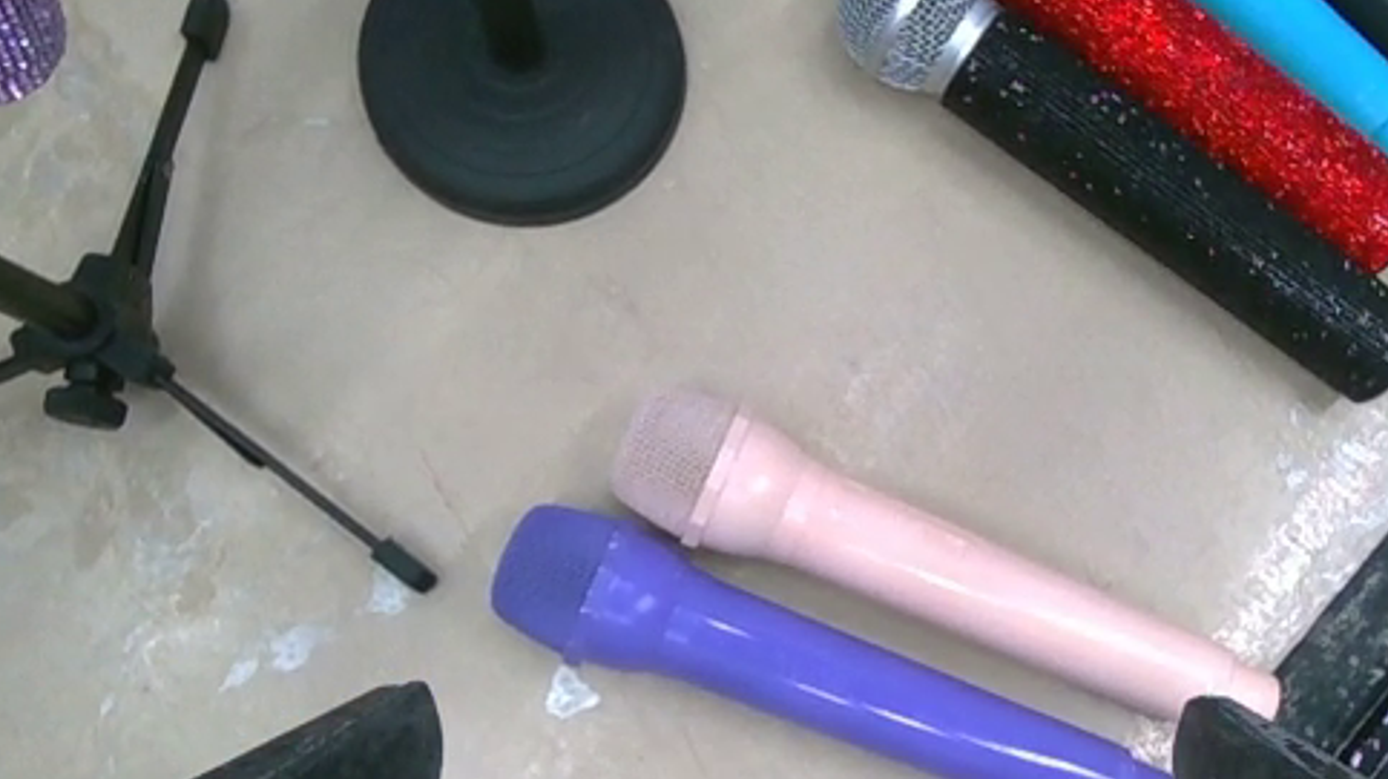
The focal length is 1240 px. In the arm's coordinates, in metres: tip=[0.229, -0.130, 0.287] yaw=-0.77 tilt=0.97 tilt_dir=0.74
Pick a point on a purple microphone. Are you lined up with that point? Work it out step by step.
Purple microphone: at (840, 676)
Where the gripper would land if lowered straight down: (774, 687)
Error right in the picture ≈ 0.021 m
Error up in the picture ≈ 0.003 m
Picture right, in the arm's axes = (cos(yaw), sin(yaw)) = (cos(-0.77), sin(-0.77)) = (0.718, -0.696)
Picture up, in the arm's axes = (-sin(yaw), cos(yaw)) = (0.696, 0.718)
Move = error right * picture right + error up * picture up = 0.021 * (0.718, -0.696) + 0.003 * (0.696, 0.718) = (0.017, -0.012) m
New position = tip + move = (0.229, -0.130) + (0.017, -0.012) = (0.246, -0.142) m
Distance to move = sqrt(0.017^2 + (-0.012)^2) = 0.021 m
Lined up (within 0.02 m)? 0.021 >= 0.02, so no
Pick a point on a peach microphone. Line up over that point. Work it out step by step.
Peach microphone: at (926, 576)
Where the gripper would land if lowered straight down: (774, 687)
Error right in the picture ≈ 0.048 m
Error up in the picture ≈ 0.035 m
Picture right, in the arm's axes = (cos(yaw), sin(yaw)) = (cos(-0.77), sin(-0.77)) = (0.718, -0.696)
Picture up, in the arm's axes = (-sin(yaw), cos(yaw)) = (0.696, 0.718)
Move = error right * picture right + error up * picture up = 0.048 * (0.718, -0.696) + 0.035 * (0.696, 0.718) = (0.059, -0.008) m
New position = tip + move = (0.229, -0.130) + (0.059, -0.008) = (0.288, -0.138) m
Distance to move = sqrt(0.059^2 + (-0.008)^2) = 0.060 m
Already lined up (within 0.02 m)? 0.060 >= 0.02, so no
